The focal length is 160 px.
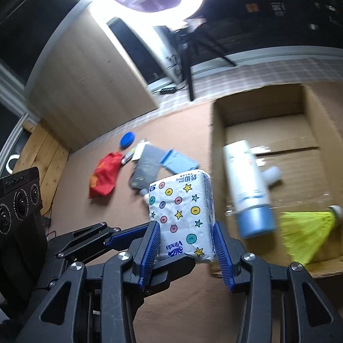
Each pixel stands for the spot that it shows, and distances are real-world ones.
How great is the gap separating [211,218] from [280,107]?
23.5 cm

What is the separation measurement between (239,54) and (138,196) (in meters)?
0.498

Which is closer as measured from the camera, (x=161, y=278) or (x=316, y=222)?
(x=161, y=278)

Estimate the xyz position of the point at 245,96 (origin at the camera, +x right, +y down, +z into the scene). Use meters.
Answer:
(0.117, -0.125, 0.225)

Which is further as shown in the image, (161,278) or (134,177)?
(134,177)

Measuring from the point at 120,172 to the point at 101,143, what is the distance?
9.27 inches

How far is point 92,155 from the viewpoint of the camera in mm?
573

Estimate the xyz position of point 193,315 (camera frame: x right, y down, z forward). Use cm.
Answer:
(2.5, 19.9, 16.1)

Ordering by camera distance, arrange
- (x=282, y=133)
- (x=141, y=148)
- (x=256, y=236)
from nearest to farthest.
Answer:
(x=256, y=236), (x=282, y=133), (x=141, y=148)

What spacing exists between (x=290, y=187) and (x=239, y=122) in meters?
0.149

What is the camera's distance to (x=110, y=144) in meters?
0.516

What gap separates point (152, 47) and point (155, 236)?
490 mm

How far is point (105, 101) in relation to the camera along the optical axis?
0.477 m

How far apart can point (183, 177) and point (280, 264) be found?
15.8 cm

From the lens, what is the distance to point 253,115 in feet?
0.810

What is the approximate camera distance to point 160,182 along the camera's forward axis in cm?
13.9

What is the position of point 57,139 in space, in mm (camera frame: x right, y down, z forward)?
(-629, -187, 728)

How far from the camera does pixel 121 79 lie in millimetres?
405

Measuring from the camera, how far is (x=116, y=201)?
0.357 m

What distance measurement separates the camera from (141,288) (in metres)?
0.061

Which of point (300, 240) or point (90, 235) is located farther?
point (90, 235)

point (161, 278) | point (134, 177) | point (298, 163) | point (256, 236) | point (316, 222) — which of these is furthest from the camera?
point (134, 177)

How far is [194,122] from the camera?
13.46 inches
